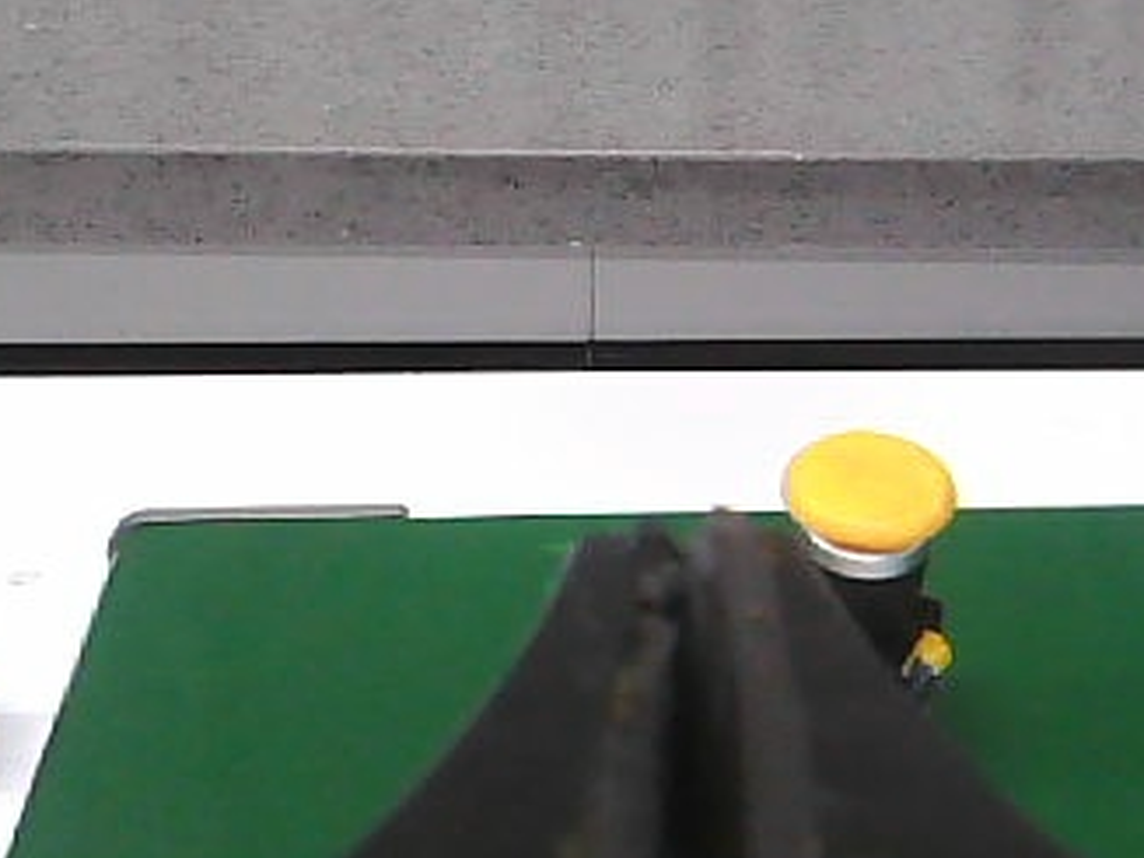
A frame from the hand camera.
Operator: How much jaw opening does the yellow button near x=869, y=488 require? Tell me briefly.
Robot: The real-world width of the yellow button near x=869, y=488 is close to 3.6cm.
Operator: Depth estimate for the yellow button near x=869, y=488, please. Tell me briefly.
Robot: The yellow button near x=869, y=488 is at a depth of 37.1cm.
